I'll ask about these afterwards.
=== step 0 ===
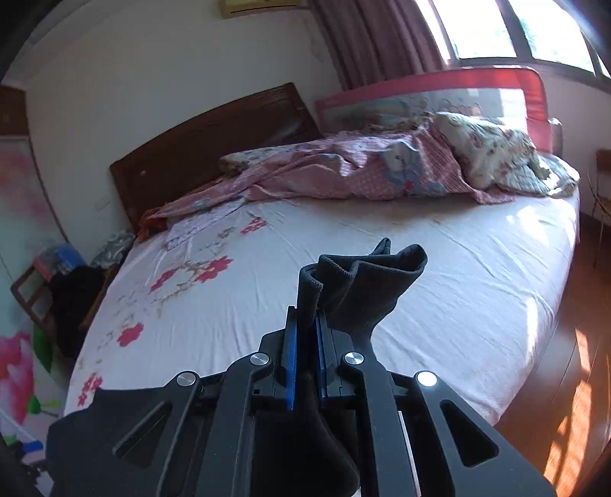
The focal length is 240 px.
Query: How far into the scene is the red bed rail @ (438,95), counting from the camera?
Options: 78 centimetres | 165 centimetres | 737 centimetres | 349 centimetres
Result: 78 centimetres
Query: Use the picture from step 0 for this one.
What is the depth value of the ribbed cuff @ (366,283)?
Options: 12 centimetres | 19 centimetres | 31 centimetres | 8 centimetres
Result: 12 centimetres
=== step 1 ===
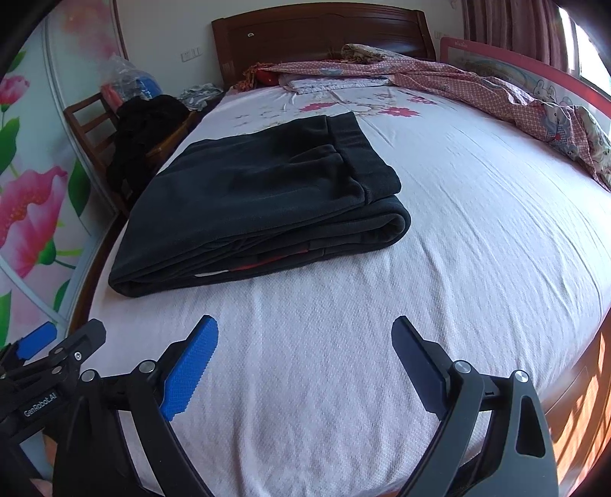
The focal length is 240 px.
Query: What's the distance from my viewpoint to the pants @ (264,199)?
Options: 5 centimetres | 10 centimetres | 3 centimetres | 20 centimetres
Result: 20 centimetres
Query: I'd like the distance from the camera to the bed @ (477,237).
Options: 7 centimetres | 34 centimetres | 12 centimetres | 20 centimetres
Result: 20 centimetres
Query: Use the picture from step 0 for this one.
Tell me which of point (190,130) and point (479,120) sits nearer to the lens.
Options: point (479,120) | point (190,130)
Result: point (479,120)
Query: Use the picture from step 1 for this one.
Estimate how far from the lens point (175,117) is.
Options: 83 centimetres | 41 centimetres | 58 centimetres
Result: 83 centimetres
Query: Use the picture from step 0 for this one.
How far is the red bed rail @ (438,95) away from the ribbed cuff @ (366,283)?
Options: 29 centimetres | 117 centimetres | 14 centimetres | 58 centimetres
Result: 117 centimetres
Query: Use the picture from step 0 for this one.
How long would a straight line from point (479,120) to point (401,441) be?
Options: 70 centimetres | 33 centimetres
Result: 70 centimetres
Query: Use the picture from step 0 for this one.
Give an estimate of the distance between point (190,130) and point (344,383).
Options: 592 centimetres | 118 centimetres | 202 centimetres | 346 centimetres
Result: 202 centimetres
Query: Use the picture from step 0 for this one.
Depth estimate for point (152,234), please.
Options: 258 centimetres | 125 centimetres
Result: 125 centimetres
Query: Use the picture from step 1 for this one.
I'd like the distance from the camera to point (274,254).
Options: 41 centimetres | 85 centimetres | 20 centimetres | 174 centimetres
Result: 20 centimetres
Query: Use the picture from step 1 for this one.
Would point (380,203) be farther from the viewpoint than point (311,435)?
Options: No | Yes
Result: Yes
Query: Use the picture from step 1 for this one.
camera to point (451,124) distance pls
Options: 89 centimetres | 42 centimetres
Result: 42 centimetres
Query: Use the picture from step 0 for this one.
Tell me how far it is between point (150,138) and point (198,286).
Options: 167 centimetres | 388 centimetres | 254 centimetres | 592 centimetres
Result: 167 centimetres
